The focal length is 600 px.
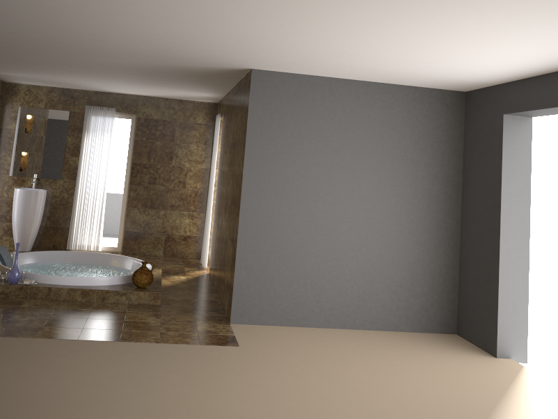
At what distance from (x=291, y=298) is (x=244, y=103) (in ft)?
6.66

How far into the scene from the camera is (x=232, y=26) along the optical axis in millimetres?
4168

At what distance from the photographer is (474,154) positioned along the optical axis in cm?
625

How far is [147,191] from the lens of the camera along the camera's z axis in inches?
378

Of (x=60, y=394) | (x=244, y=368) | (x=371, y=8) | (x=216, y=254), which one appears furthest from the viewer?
(x=216, y=254)

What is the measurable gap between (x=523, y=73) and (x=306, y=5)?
101 inches

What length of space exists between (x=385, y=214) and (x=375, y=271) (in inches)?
22.7

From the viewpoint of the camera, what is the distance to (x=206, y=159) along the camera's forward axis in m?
9.75

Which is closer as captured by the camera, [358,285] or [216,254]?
[358,285]

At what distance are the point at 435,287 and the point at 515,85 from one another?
7.29 ft

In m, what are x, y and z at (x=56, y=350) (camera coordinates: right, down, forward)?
(-1.71, 1.06, 4.86)

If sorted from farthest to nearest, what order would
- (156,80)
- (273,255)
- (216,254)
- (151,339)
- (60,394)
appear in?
(216,254) > (156,80) > (273,255) > (151,339) > (60,394)

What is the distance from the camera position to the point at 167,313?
6.28 meters

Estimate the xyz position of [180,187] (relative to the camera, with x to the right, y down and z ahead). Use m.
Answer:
(-1.57, -0.35, 9.70)

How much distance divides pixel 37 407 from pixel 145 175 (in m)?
6.04

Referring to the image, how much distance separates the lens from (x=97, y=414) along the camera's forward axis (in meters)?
3.81

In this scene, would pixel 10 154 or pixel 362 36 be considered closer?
pixel 362 36

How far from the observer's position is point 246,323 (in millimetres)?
6158

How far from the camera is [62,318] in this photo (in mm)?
5740

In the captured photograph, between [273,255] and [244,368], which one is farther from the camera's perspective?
[273,255]

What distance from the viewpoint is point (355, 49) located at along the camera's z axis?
4.63 metres

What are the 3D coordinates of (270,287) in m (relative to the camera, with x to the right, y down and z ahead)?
(-0.08, 0.74, 6.18)

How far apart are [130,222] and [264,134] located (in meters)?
4.28
